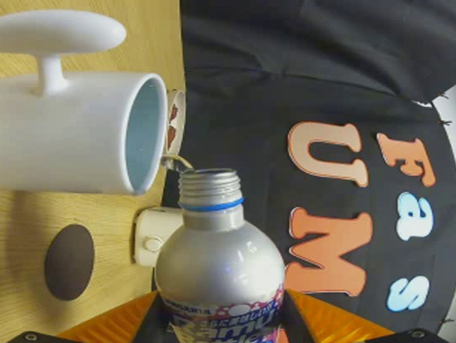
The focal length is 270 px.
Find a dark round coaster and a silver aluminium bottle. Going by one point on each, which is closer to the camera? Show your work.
Dark round coaster: pixel (70, 253), depth ≈ 27.9 cm
Silver aluminium bottle: pixel (219, 269), depth ≈ 10.9 cm
Depths: 10.9 < 27.9
Closer: silver aluminium bottle
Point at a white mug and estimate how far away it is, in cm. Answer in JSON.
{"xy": [81, 155], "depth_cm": 10.4}
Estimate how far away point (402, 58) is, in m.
0.649
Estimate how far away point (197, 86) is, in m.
0.858
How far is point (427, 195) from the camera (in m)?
0.856
